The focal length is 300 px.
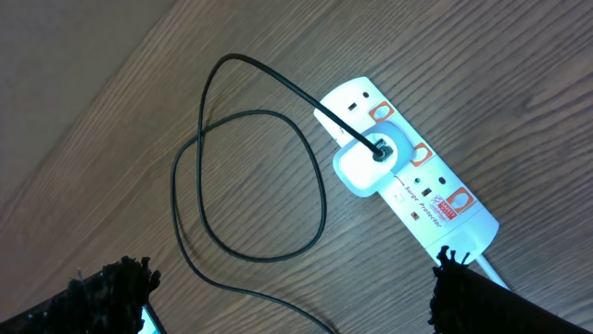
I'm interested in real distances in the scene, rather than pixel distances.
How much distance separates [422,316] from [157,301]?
35.1cm

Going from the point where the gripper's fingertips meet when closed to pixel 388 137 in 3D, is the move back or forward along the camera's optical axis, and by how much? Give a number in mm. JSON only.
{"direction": "forward", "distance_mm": 165}

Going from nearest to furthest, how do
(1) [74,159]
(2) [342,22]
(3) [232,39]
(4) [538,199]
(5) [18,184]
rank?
(4) [538,199], (2) [342,22], (3) [232,39], (1) [74,159], (5) [18,184]

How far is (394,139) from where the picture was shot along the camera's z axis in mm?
259

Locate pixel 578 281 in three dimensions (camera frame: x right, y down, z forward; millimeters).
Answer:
(252, 102, 264)

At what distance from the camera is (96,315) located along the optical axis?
0.235 ft

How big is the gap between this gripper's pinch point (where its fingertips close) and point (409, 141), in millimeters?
206

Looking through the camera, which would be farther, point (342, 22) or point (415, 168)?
point (342, 22)

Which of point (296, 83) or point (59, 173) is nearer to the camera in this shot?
point (296, 83)

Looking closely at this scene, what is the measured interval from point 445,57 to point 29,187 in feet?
2.21

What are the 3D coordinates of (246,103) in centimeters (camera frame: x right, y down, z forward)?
(-5.9, -7.7, 37.4)

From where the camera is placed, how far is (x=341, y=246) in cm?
33.5

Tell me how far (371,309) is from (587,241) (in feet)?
0.67

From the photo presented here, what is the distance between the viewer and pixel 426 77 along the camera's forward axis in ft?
0.99

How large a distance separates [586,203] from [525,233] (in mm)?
53

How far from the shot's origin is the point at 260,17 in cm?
36.5

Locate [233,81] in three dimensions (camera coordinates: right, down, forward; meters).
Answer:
(-0.077, -0.107, 0.380)

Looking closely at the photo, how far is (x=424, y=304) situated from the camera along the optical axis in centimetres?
30.7

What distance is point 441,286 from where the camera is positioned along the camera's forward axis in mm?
93

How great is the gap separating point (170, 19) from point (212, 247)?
316mm

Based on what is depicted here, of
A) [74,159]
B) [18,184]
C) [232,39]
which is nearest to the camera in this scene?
[232,39]

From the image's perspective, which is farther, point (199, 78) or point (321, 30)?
point (199, 78)

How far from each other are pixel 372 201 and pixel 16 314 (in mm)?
668

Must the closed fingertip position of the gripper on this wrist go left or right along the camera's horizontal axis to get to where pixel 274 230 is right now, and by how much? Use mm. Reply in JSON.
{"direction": "left", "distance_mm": 23}

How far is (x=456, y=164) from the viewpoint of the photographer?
0.29 m

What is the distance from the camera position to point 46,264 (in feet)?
1.68

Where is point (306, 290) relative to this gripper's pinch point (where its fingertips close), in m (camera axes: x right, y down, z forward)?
(0.015, 0.111, 0.255)
